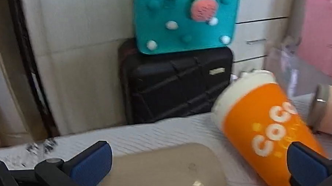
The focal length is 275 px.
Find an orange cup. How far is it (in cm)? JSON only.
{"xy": [263, 132], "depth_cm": 25.3}
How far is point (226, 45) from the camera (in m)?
0.855
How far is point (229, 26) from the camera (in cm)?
80.7
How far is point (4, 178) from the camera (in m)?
0.071
